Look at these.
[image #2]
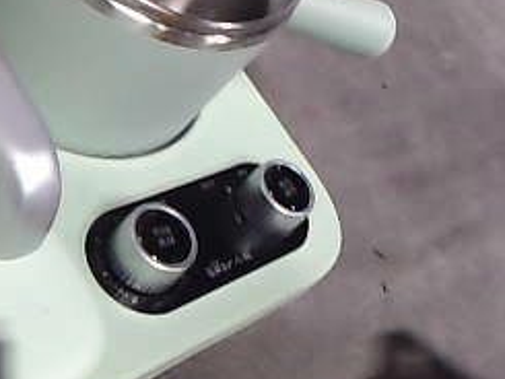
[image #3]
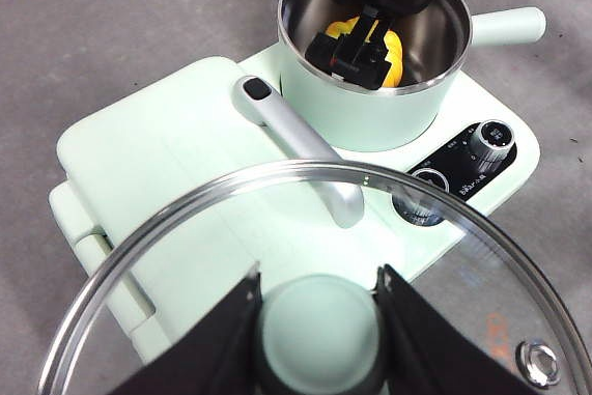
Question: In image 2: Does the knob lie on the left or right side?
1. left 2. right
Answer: 1

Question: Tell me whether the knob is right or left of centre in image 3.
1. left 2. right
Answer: 2

